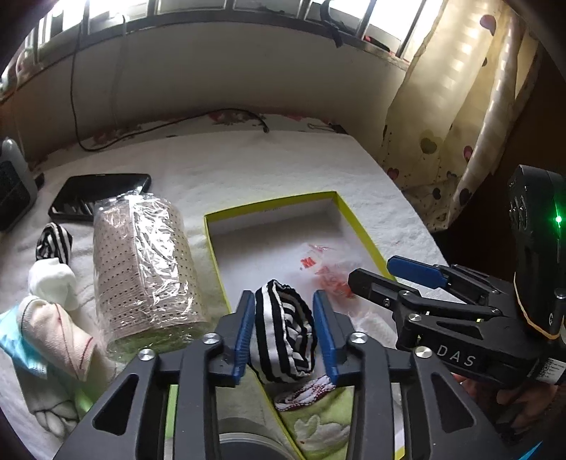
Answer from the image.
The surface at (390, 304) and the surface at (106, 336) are 17.9 centimeters apart.
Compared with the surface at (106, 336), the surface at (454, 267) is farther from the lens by 6.0 centimeters.
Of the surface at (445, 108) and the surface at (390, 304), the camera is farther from the surface at (445, 108).
